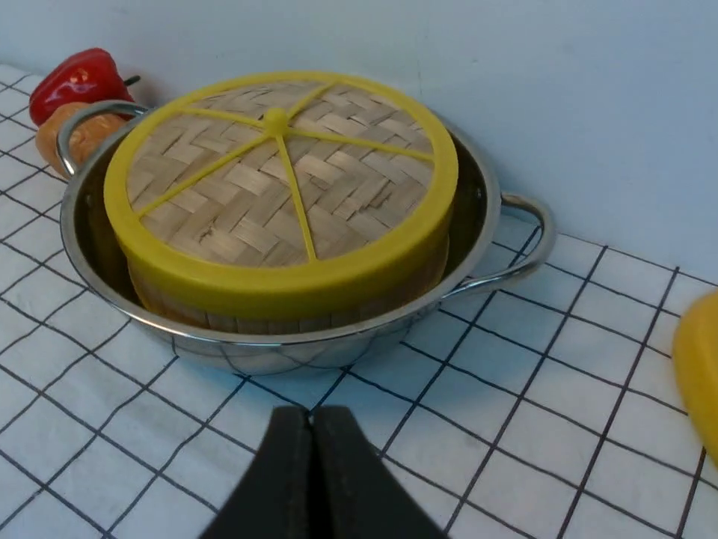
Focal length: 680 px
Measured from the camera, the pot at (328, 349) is 37 cm away.
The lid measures 21 cm across.
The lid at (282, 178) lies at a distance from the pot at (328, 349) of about 10 cm.
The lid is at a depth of 39 cm.
